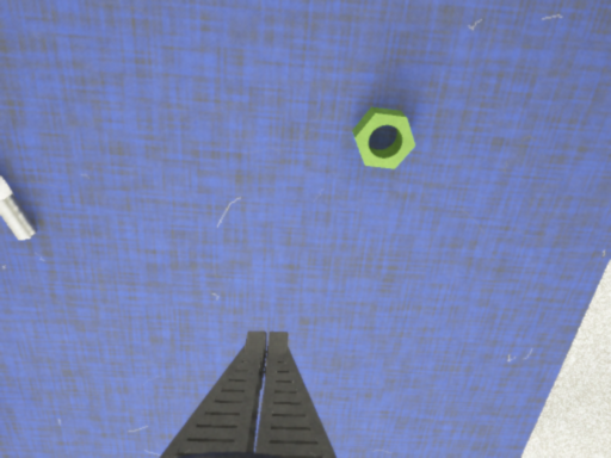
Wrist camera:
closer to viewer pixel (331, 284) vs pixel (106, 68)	pixel (106, 68)
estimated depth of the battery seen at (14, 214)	23.9 cm
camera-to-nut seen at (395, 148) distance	22.9 cm
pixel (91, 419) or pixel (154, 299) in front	pixel (154, 299)
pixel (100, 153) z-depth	23.5 cm
